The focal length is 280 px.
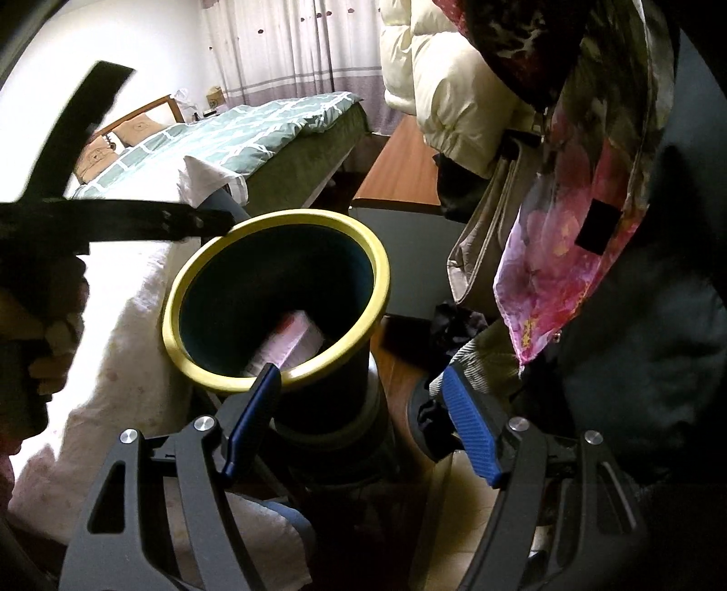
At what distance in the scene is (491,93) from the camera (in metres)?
0.148

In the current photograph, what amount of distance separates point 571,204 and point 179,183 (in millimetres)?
478

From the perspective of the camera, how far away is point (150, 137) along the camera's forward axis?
5.341 feet

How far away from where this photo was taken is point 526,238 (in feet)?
0.523

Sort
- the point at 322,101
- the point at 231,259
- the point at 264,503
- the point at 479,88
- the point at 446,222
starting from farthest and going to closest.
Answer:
the point at 322,101 > the point at 446,222 > the point at 231,259 > the point at 264,503 > the point at 479,88

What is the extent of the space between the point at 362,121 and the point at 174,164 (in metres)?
1.799

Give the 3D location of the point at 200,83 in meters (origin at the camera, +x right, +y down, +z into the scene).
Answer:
(-1.945, -2.590, 2.206)

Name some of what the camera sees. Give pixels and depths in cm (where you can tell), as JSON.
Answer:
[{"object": "pink packet", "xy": [291, 339]}, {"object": "bin", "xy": [182, 282], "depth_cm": 25.9}, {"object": "floral scarf", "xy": [559, 255], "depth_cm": 13.7}]

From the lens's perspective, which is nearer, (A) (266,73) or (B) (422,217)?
(B) (422,217)

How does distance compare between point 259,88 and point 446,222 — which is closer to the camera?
point 446,222

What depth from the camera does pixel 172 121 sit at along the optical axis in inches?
79.61

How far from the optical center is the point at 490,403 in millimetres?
84

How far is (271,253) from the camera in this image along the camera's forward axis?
341 millimetres

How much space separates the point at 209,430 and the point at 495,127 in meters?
0.255

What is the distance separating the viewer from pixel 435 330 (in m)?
0.675

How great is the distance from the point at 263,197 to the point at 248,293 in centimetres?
74.0

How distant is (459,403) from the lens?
93 mm

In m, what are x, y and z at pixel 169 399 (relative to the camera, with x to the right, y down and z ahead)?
(-0.165, 0.088, 0.189)
